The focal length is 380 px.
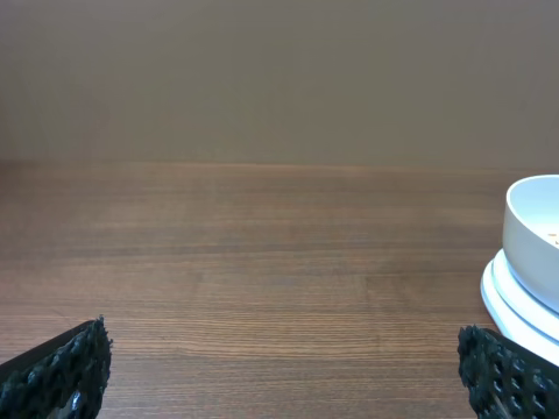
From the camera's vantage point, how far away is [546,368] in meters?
0.07

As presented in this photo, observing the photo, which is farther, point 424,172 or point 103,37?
point 424,172

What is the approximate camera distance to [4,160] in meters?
0.63

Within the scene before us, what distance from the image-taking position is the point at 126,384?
0.28 metres

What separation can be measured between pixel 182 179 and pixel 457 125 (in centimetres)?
43.7

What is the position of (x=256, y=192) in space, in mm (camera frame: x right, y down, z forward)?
(-32, -24, 539)

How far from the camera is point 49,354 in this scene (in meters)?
0.07

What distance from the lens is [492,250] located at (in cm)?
42.0

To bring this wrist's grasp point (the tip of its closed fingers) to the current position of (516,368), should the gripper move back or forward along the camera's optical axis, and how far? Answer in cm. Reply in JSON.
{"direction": "back", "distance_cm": 1.9}

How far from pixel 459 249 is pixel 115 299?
0.36 meters

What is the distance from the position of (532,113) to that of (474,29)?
171mm

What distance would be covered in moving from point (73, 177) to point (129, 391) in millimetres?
407

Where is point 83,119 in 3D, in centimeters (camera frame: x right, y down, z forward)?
(-30.3, -14.0, 59.4)

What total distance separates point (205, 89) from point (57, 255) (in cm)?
30.6

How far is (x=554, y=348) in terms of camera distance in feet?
0.89

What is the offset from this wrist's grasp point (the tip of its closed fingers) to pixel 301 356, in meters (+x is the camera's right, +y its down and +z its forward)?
(0.014, 0.082, 0.202)

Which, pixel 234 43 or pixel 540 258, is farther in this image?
pixel 234 43

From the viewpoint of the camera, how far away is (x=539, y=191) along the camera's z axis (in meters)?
0.35

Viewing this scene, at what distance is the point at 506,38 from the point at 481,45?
0.04 meters

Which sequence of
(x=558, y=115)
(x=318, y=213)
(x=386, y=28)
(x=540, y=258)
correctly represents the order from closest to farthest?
(x=540, y=258) → (x=318, y=213) → (x=386, y=28) → (x=558, y=115)

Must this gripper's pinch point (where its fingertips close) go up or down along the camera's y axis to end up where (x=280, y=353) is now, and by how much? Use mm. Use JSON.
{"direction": "down", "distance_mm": 81}

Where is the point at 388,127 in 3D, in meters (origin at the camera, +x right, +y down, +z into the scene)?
(0.173, -0.130, 0.593)

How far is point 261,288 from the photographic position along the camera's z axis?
366mm

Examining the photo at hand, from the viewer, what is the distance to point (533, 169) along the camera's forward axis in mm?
619

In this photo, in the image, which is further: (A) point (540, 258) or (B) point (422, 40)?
(B) point (422, 40)

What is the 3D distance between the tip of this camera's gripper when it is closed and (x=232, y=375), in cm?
21.2

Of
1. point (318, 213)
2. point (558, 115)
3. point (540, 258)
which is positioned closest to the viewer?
point (540, 258)
